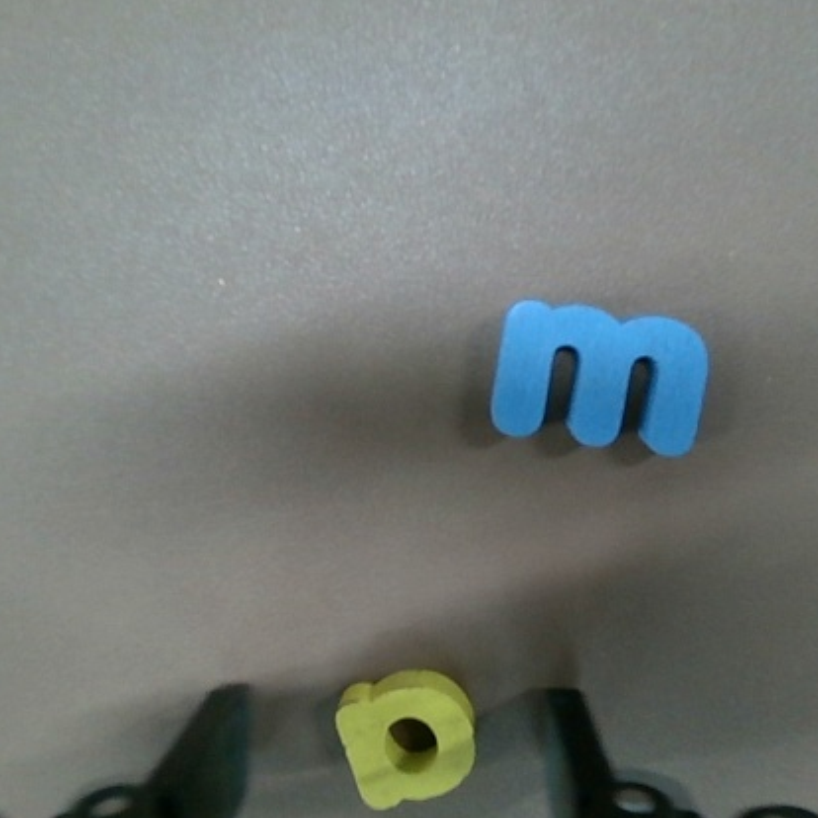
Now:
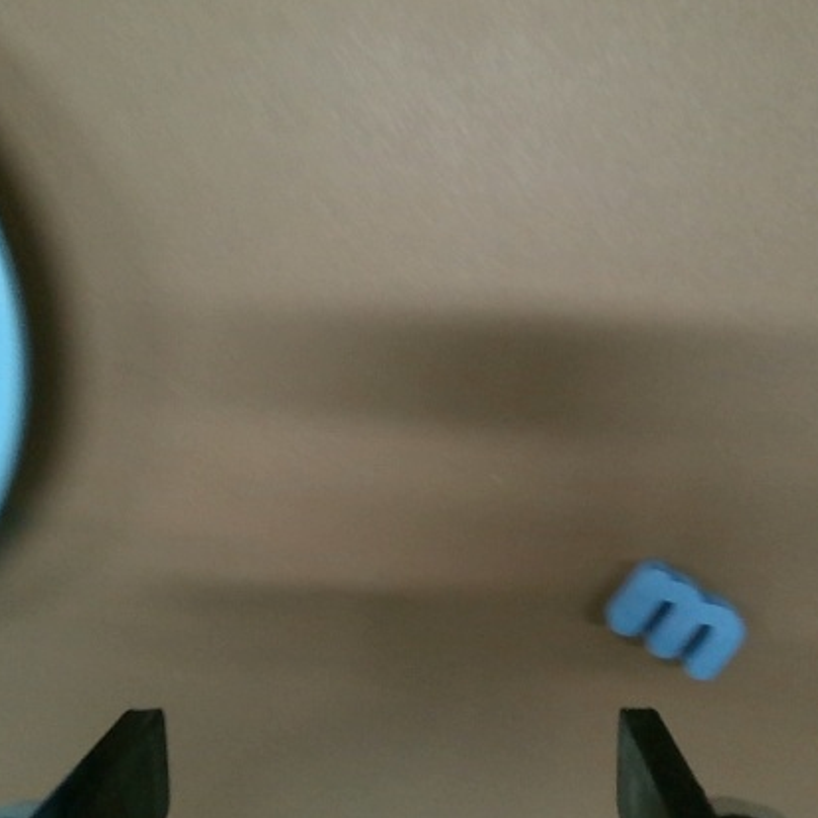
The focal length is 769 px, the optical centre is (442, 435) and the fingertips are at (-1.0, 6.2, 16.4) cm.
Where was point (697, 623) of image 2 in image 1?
[628, 360]
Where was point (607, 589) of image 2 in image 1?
[479, 383]
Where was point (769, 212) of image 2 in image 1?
out of view
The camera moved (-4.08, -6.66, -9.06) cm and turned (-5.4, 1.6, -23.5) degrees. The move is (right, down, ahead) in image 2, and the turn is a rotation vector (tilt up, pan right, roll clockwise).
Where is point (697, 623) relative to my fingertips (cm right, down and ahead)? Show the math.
In image 1: (628, 360)
Lens distortion: small
Without the rotation = (628, 360) rotated by (5.4, -1.6, 23.5) degrees = (637, 366)
Parallax in y = 366 - 623 = -257 px
Pixels from centre = 366 - 435 = -69 px
Depth = (focal length · move down - pixels from centre · move ahead) / parallax = (769 · (-6.66) - (-69) · (-9.06)) / (-257) = (-5121.54 - 625.14) / (-257) = -5746.68 / (-257) = 22.4 cm
Right of the camera = (x - centre x) · depth / focal length = (697 - 442) · 22.4 / 769 = 7.4 cm
Down from the camera = (y - centre y) · depth / focal length = (623 - 435) · 22.4 / 769 = 5.5 cm
Offset = (right, down, depth) - fingertips = (7.4, 5.5, 22.4) - (-1.0, 6.2, 16.4) = (8.4, -0.7, 6.0) cm
If I closed now, would that point be between the fingertips? no
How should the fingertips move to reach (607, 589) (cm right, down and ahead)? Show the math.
In image 1: (479, 383)
Lens distortion: small
Without the rotation = (479, 383) rotated by (5.4, -1.6, 23.5) degrees = (491, 327)
Parallax in y = 327 - 589 = -262 px
Pixels from centre = 327 - 435 = -108 px
Depth = (focal length · move down - pixels from centre · move ahead) / parallax = (769 · (-6.66) - (-108) · (-9.06)) / (-262) = (-5121.54 - 978.48) / (-262) = -6100.02 / (-262) = 23.3 cm
Right of the camera = (x - centre x) · depth / focal length = (607 - 442) · 23.3 / 769 = 5.0 cm
Down from the camera = (y - centre y) · depth / focal length = (589 - 435) · 23.3 / 769 = 4.7 cm
Offset = (right, down, depth) - fingertips = (5.0, 4.7, 23.3) - (-1.0, 6.2, 16.4) = (6.0, -1.5, 6.9) cm
If I closed now, would that point be between the fingertips? no
